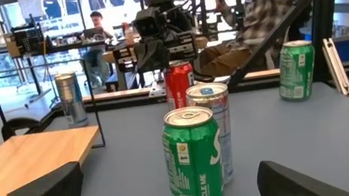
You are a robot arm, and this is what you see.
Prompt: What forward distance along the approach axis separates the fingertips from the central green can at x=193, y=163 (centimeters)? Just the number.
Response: 16.9

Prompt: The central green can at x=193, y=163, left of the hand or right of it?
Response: right

